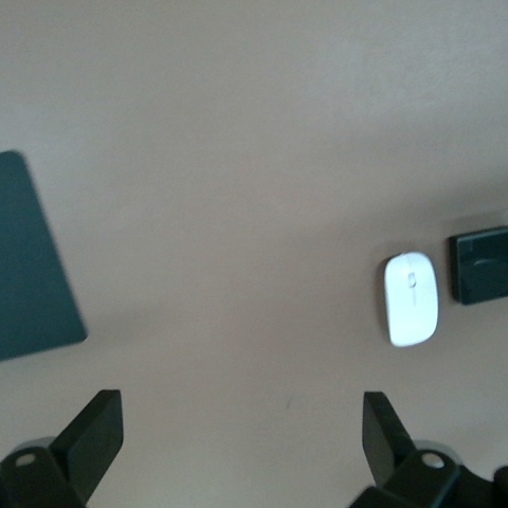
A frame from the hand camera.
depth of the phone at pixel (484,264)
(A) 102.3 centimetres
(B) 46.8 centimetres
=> (B) 46.8 centimetres
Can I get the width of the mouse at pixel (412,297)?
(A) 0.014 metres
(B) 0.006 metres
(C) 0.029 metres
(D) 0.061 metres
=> (D) 0.061 metres
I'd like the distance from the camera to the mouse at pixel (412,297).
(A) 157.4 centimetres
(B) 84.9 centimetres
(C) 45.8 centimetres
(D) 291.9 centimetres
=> (C) 45.8 centimetres
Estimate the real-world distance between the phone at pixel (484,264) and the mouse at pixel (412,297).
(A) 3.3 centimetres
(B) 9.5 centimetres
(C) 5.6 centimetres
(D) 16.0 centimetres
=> (B) 9.5 centimetres
